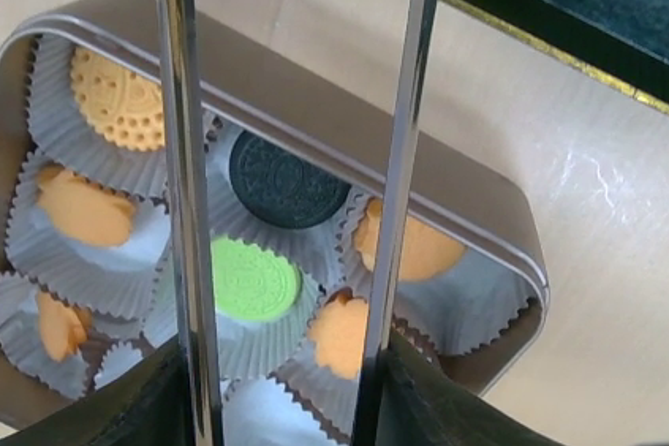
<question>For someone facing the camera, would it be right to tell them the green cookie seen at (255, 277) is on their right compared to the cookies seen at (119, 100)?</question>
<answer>no</answer>
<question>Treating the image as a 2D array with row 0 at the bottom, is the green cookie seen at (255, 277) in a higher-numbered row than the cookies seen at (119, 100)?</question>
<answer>no</answer>
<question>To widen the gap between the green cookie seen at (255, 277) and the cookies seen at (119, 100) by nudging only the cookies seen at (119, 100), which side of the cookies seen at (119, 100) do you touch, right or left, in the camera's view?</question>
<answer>right</answer>
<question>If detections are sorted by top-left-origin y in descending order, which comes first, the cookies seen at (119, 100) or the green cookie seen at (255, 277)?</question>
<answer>the green cookie</answer>
